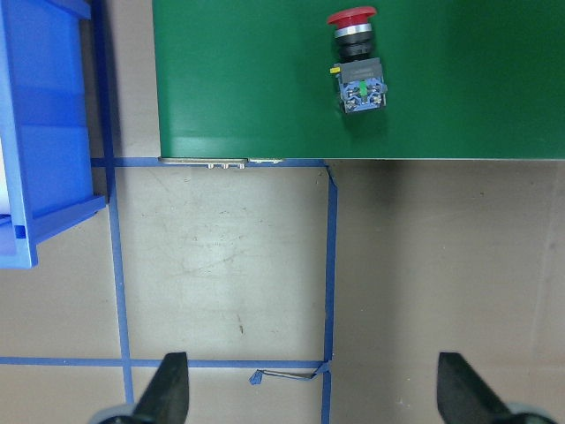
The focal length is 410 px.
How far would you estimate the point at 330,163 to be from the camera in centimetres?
43.6

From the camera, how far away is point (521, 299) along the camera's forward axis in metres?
0.466

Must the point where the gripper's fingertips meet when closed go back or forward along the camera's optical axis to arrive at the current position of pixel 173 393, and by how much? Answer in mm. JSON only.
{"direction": "back", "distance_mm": 35}

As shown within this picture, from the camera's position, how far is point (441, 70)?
1.145ft

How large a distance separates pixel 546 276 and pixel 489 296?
0.066 metres

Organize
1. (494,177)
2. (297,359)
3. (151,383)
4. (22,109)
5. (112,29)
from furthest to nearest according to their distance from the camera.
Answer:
(297,359), (494,177), (112,29), (22,109), (151,383)

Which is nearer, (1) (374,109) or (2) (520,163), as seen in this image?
(1) (374,109)

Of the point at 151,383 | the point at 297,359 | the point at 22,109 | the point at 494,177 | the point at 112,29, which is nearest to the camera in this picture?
the point at 151,383

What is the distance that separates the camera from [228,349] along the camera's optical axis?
0.483 metres

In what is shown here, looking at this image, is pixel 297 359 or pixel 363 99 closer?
pixel 363 99

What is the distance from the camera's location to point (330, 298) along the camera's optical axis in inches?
18.43

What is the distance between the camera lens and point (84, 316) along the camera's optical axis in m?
0.476

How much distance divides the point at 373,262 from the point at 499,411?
0.351 metres

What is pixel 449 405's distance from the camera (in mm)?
134

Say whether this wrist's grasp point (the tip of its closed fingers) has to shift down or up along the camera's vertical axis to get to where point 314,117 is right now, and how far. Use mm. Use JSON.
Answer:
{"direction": "up", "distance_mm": 142}

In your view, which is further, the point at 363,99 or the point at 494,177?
the point at 494,177

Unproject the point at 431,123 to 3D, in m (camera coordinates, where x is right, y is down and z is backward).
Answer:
(0.128, -0.079, -0.358)

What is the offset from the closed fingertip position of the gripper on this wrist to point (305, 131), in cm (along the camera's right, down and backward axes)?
(0.6, -13.0, -19.9)

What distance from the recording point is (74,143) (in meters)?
0.400

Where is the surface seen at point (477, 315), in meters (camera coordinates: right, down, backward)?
(0.221, 0.117, -0.471)

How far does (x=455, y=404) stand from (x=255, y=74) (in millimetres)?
296

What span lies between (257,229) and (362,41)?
219 millimetres

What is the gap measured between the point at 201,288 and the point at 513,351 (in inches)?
14.63

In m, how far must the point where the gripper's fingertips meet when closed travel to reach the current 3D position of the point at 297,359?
0.344

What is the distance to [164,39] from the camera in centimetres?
34.6

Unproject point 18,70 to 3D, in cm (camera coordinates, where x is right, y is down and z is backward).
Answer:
(-20.4, -11.0, -31.1)

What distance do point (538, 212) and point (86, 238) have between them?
0.499 m
